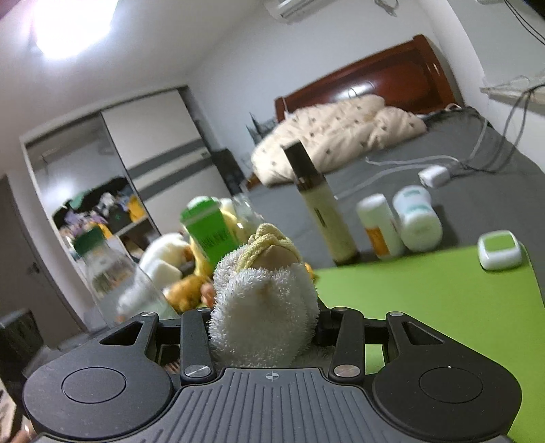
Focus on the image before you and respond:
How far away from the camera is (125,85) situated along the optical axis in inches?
78.29

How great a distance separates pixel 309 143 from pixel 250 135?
156.3 centimetres

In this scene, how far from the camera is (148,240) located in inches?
98.50

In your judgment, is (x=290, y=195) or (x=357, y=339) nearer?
(x=357, y=339)

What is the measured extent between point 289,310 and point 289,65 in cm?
248.6

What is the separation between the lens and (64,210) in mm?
1971

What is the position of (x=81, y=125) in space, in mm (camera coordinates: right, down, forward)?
(-1944, -1121, 1878)

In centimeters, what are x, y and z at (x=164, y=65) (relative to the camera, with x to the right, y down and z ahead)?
(-114.6, -181.2, 209.2)

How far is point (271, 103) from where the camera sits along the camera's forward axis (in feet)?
7.609

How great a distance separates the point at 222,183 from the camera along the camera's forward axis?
9.878 feet

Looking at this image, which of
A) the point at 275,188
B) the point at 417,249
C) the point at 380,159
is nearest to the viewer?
the point at 417,249

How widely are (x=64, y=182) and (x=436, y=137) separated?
3126mm

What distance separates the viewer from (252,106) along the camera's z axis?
2.455 metres

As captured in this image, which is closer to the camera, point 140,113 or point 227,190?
point 140,113

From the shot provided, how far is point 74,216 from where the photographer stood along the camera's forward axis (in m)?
1.971

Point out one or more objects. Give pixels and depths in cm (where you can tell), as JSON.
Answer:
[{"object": "orange band", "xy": [377, 242]}, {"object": "white jar", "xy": [417, 218], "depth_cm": 31.2}]

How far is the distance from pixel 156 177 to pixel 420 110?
249.9 centimetres

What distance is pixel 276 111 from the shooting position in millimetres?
2226
